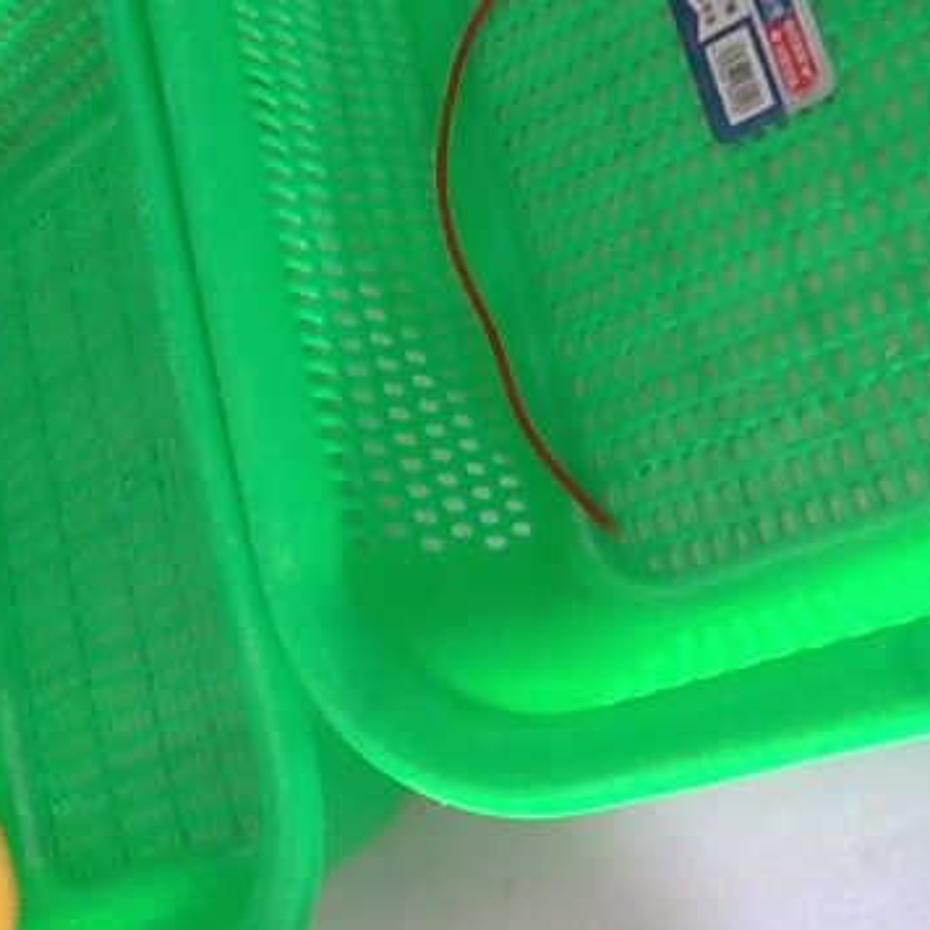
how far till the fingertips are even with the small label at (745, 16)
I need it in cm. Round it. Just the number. 24
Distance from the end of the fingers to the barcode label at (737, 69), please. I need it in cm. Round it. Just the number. 25
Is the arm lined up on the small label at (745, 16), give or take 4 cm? No.
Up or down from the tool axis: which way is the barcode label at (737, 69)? up
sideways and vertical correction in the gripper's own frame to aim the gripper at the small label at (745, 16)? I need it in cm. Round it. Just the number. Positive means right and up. (6, 7)
